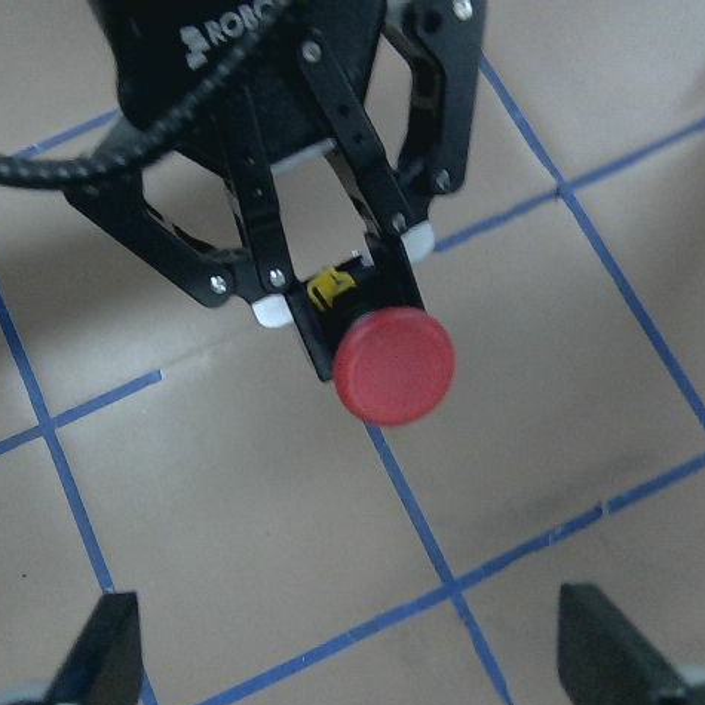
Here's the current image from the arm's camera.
sideways offset of the red cap from fingertips: right by 2.2 cm
the red cap ahead of fingertips along the tool axis: 7.5 cm
gripper line to the red cap, vertical (wrist cam): up by 4.7 cm
